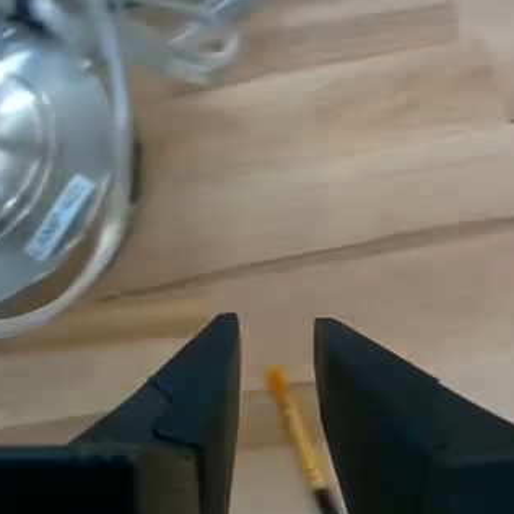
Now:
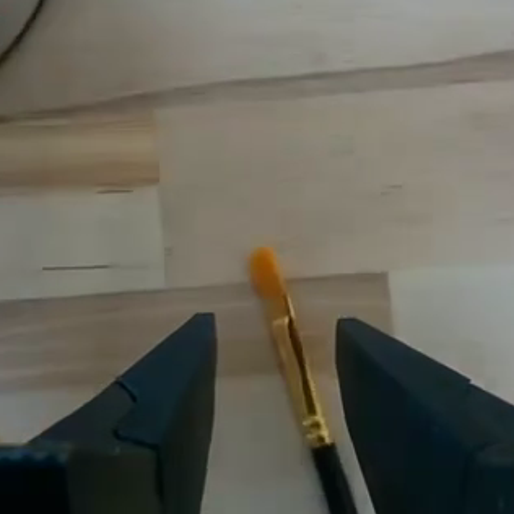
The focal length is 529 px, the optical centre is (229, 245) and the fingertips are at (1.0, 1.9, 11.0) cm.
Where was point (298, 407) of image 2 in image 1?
[302, 465]
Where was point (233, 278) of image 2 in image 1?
[258, 386]
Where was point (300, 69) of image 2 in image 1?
[295, 251]
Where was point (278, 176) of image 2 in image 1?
[282, 320]
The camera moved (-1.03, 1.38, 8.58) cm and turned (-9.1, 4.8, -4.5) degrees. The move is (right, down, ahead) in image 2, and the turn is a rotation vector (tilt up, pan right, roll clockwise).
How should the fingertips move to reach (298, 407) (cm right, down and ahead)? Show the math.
Match in image 1: (302, 465)
Lens distortion: small
Corrected for the turn = (302, 465) rotated by (9.1, -4.8, 4.5) degrees = (241, 374)
Disparity in x = 241 - 298 = -57 px
Pixels from centre = 241 - 229 = 12 px
Depth = (focal length × move right - pixels from centre × move ahead) / disparity = (529 × (-1.03) - 12 × 8.58) / (-57) = (-544.87 - 102.96) / (-57) = -647.83 / (-57) = 11.4 cm
Right of the camera = (x - centre x) × depth / focal length = (298 - 229) × 11.4 / 529 = 1.5 cm
Down from the camera = (y - centre y) × depth / focal length = (407 - 245) × 11.4 / 529 = 3.5 cm
Offset = (right, down, depth) - fingertips = (1.5, 3.5, 11.4) - (1.0, 1.9, 11.0) = (0.5, 1.6, 0.4) cm
Between the fingers? maybe
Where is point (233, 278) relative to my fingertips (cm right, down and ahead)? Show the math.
Match in image 1: (258, 386)
Lens distortion: small
Corrected for the turn = (258, 386) rotated by (9.1, -4.8, 4.5) degrees = (206, 299)
Disparity in x = 206 - 233 = -27 px
Pixels from centre = 206 - 229 = -23 px
Depth = (focal length × move right - pixels from centre × move ahead) / disparity = (529 × (-1.03) - (-23) × 8.58) / (-27) = (-544.87 - (-197.34)) / (-27) = -347.53 / (-27) = 12.9 cm
Right of the camera = (x - centre x) × depth / focal length = (233 - 229) × 12.9 / 529 = 0.1 cm
Down from the camera = (y - centre y) × depth / focal length = (278 - 245) × 12.9 / 529 = 0.8 cm
Offset = (right, down, depth) - fingertips = (0.1, 0.8, 12.9) - (1.0, 1.9, 11.0) = (-0.9, -1.1, 1.9) cm
Between the fingers? no
